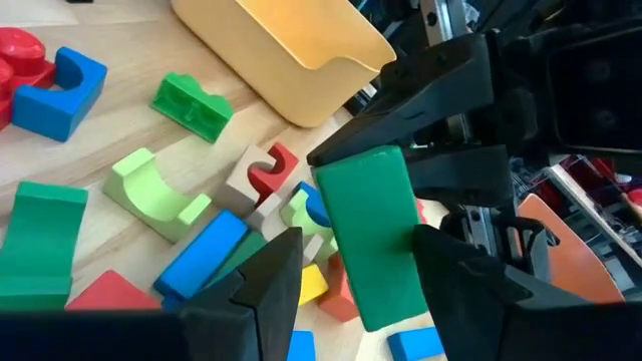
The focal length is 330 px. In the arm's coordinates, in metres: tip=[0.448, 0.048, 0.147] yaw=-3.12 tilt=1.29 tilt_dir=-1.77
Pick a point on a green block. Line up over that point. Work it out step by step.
Green block: at (364, 182)
Spot straight below the gripper: (350, 240)
Error right in the picture ≈ -0.005 m (as if seen from straight overhead; perspective puts the point's pixel right of the landing spot)
Error up in the picture ≈ 0.014 m
Picture right, in the arm's axes = (cos(yaw), sin(yaw)) = (cos(-3.12), sin(-3.12)) = (-1.000, -0.022)
Picture up, in the arm's axes = (-sin(yaw), cos(yaw)) = (0.022, -1.000)
Move = error right · picture right + error up · picture up = -0.005 · (-1.000, -0.022) + 0.014 · (0.022, -1.000) = (0.005, -0.014) m
New position = tip + move = (0.448, 0.048) + (0.005, -0.014) = (0.453, 0.034) m
Distance to move = √(0.005² + (-0.014)²) = 0.015 m
Lined up before moving (within 0.02 m)? 0.015 < 0.02, so yes
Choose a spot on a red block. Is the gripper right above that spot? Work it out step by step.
Red block: at (110, 294)
Spot straight below the gripper: (350, 240)
Error right in the picture ≈ -0.056 m
Error up in the picture ≈ 0.002 m
Picture right, in the arm's axes = (cos(yaw), sin(yaw)) = (cos(-3.12), sin(-3.12)) = (-1.000, -0.022)
Picture up, in the arm's axes = (-sin(yaw), cos(yaw)) = (0.022, -1.000)
Move = error right · picture right + error up · picture up = -0.056 · (-1.000, -0.022) + 0.002 · (0.022, -1.000) = (0.056, -0.001) m
New position = tip + move = (0.448, 0.048) + (0.056, -0.001) = (0.504, 0.047) m
Distance to move = √(0.056² + (-0.001)²) = 0.056 m
Lined up (within 0.02 m)? 0.056 ≥ 0.02, so no
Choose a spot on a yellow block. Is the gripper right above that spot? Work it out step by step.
Yellow block: at (313, 281)
Spot straight below the gripper: (350, 240)
Error right in the picture ≈ 0.076 m (as if seen from straight overhead; perspective puts the point's pixel left of the landing spot)
Error up in the picture ≈ 0.078 m (as if seen from straight overhead; perspective puts the point's pixel below the landing spot)
Picture right, in the arm's axes = (cos(yaw), sin(yaw)) = (cos(-3.12), sin(-3.12)) = (-1.000, -0.022)
Picture up, in the arm's axes = (-sin(yaw), cos(yaw)) = (0.022, -1.000)
Move = error right · picture right + error up · picture up = 0.076 · (-1.000, -0.022) + 0.078 · (0.022, -1.000) = (-0.074, -0.080) m
New position = tip + move = (0.448, 0.048) + (-0.074, -0.080) = (0.374, -0.032) m
Distance to move = √((-0.074)² + (-0.080)²) = 0.109 m
Lined up (within 0.02 m)? 0.109 ≥ 0.02, so no
